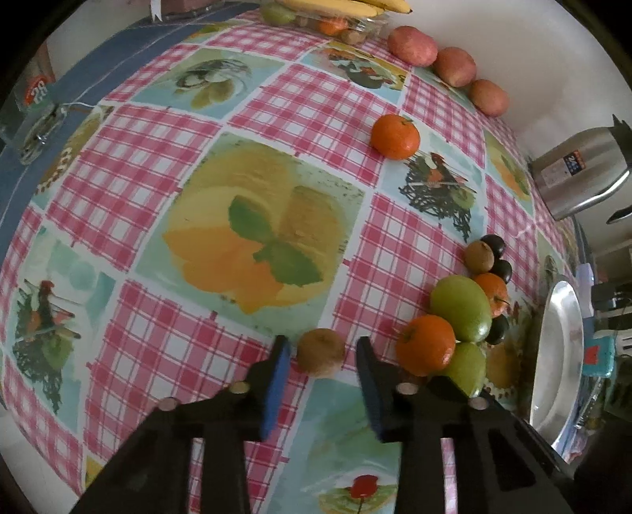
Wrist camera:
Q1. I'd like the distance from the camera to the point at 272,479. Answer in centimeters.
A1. 10.2

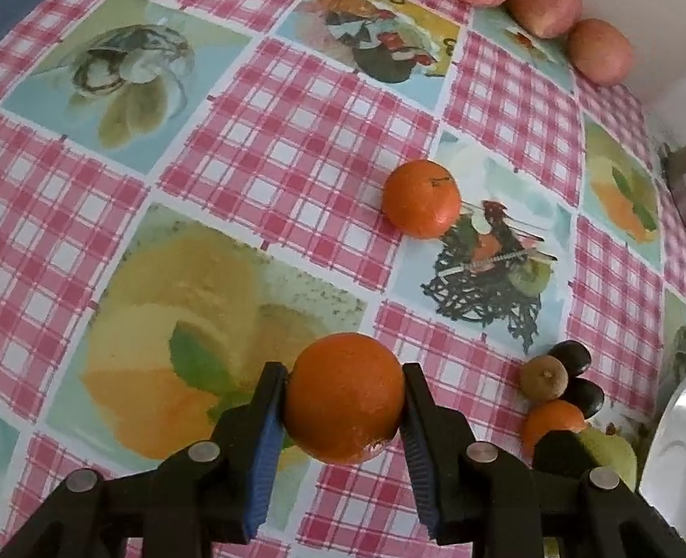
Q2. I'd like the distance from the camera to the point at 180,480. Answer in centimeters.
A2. 6.7

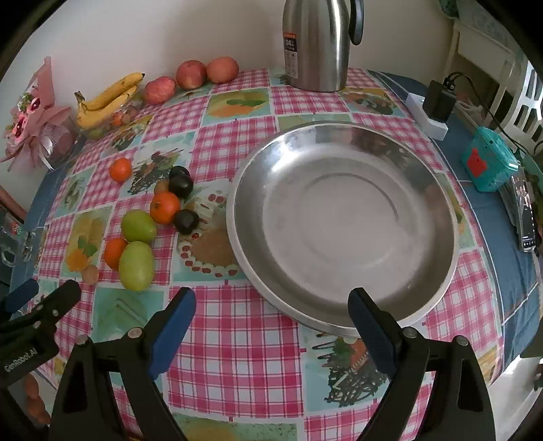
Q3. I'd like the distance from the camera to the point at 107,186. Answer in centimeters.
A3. 26.5

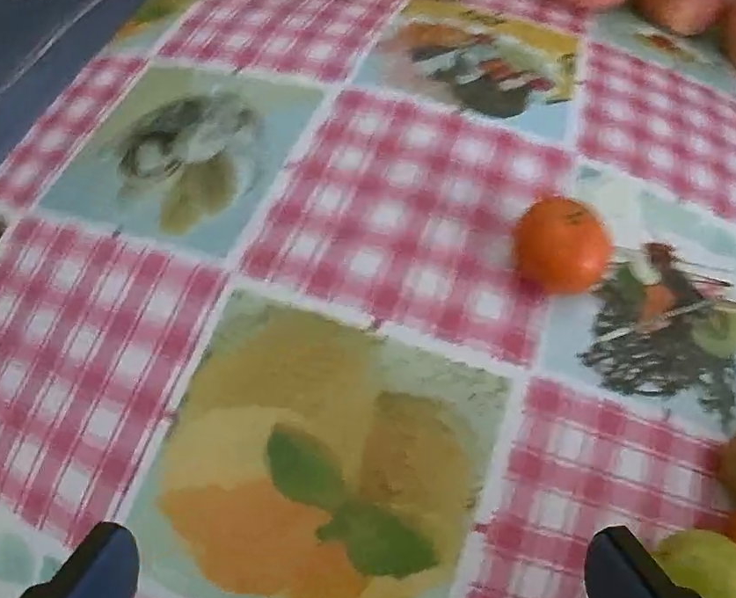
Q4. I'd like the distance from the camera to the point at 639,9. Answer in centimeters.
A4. 33.7

